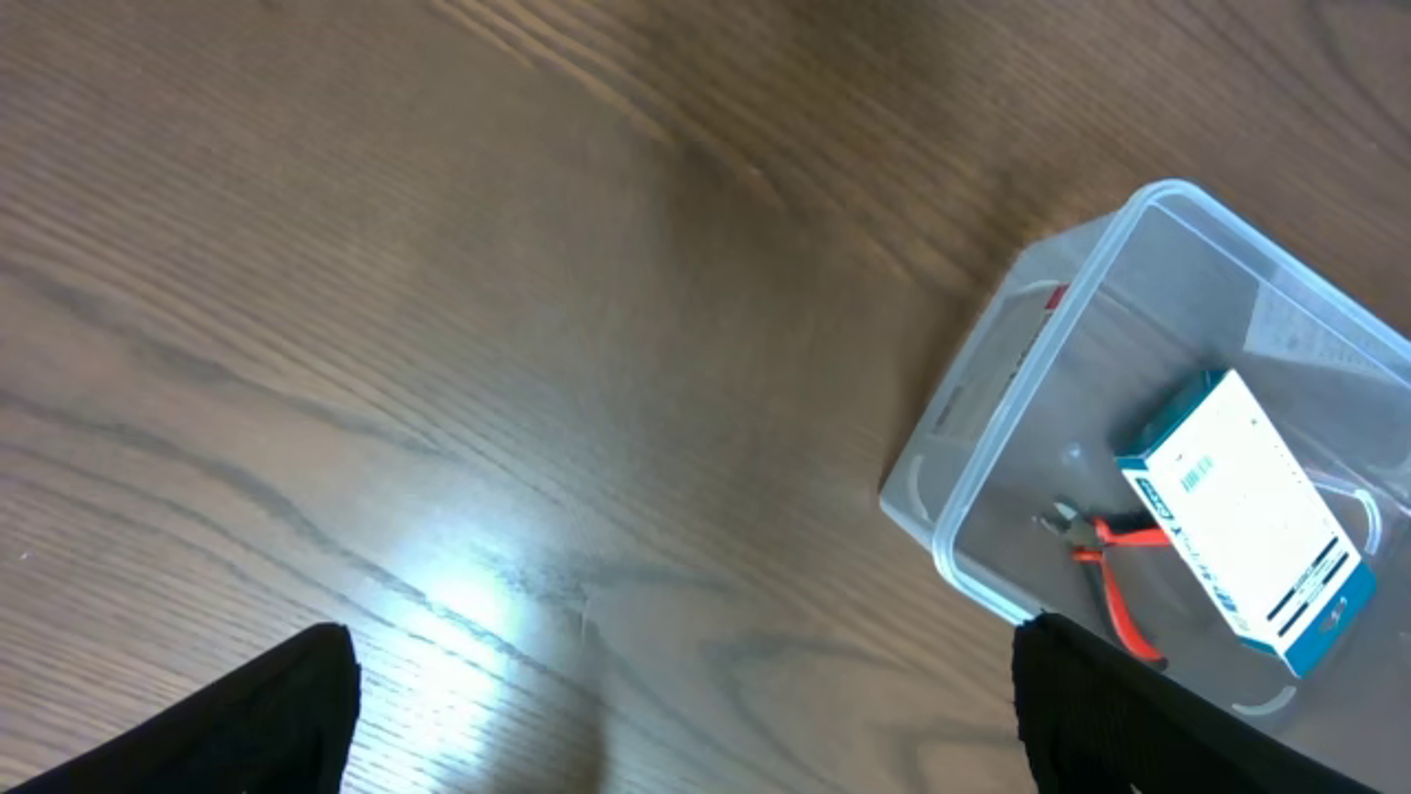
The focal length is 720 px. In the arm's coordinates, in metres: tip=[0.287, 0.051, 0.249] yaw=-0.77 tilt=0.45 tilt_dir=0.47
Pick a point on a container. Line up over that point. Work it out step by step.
Container: pixel (1158, 296)
Going straight down, the gripper lands at: (624, 449)
Offset right in the image ≈ 0.283 m
Offset up in the image ≈ 0.080 m
Image right, in the arm's axes = (cos(yaw), sin(yaw)) = (cos(-0.77), sin(-0.77)) = (0.718, -0.696)
Image up, in the arm's axes = (-sin(yaw), cos(yaw)) = (0.696, 0.718)
Move = offset right * image right + offset up * image up = 0.283 * (0.718, -0.696) + 0.080 * (0.696, 0.718) = (0.259, -0.140) m
Goal = tip + move = (0.287, 0.051) + (0.259, -0.140) = (0.546, -0.089) m
Length of the move = sqrt(0.259^2 + (-0.140)^2) = 0.294 m
Lined up before moving (within 0.02 m)? 0.294 >= 0.02, so no
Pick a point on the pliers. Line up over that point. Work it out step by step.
Pliers: pixel (1090, 532)
Going straight down, the gripper lands at: (624, 449)
Offset right in the image ≈ 0.251 m
Offset up in the image ≈ -0.048 m
Image right, in the arm's axes = (cos(yaw), sin(yaw)) = (cos(-0.77), sin(-0.77)) = (0.718, -0.696)
Image up, in the arm's axes = (-sin(yaw), cos(yaw)) = (0.696, 0.718)
Move = offset right * image right + offset up * image up = 0.251 * (0.718, -0.696) + (-0.048) * (0.696, 0.718) = (0.147, -0.209) m
Goal = tip + move = (0.287, 0.051) + (0.147, -0.209) = (0.434, -0.158) m
Length of the move = sqrt(0.147^2 + (-0.209)^2) = 0.256 m
Lined up before moving (within 0.02 m)? 0.256 >= 0.02, so no
